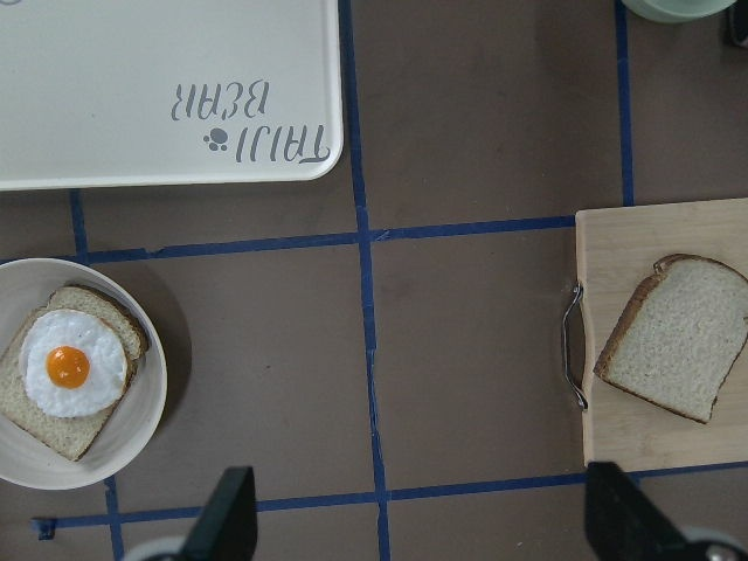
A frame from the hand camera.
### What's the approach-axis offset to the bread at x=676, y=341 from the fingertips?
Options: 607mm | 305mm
305mm

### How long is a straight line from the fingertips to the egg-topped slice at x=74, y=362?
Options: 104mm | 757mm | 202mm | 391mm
391mm

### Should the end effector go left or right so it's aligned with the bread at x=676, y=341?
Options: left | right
right

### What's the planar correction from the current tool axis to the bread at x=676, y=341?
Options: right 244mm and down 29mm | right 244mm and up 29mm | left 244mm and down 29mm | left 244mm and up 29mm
right 244mm and down 29mm

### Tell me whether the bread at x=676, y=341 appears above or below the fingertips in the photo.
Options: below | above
above

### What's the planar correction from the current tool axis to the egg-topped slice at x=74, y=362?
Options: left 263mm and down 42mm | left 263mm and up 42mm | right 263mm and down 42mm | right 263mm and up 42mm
left 263mm and down 42mm

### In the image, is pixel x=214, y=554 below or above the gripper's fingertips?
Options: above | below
below

